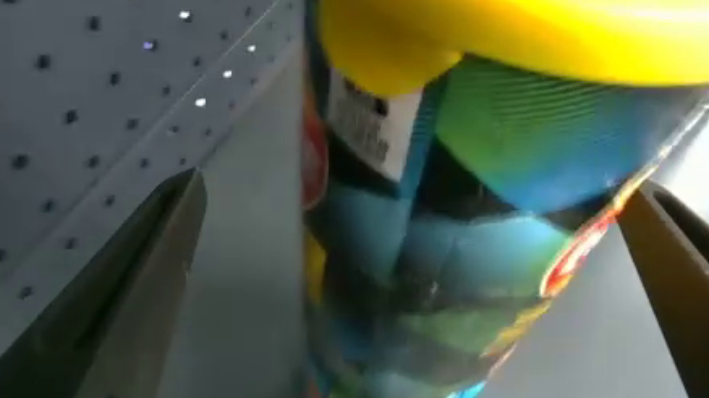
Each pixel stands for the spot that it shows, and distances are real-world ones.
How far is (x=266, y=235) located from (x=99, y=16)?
0.411 ft

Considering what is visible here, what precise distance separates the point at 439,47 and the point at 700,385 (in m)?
0.077

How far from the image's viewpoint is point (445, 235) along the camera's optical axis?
0.084 meters

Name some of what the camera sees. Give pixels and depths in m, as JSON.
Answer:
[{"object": "can", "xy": [455, 285], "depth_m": 0.093}]

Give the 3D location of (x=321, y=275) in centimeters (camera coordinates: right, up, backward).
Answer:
(-0.7, -1.7, -11.5)

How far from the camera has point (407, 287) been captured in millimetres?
97

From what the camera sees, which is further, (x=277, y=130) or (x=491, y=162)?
(x=277, y=130)

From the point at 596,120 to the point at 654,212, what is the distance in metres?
0.053

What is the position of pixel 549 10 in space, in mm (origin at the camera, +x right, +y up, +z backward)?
(19, 18, -51)

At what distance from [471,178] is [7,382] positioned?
0.223ft

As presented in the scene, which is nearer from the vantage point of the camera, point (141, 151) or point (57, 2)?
point (57, 2)

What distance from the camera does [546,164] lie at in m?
0.070

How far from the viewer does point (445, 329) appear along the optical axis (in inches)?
4.18

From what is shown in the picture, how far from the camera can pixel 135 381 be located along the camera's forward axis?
8.6 centimetres

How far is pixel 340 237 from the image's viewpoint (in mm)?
99

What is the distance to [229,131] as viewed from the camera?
32.4 cm

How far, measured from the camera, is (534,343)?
9.60 inches

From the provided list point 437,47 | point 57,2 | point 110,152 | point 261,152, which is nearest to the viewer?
point 437,47
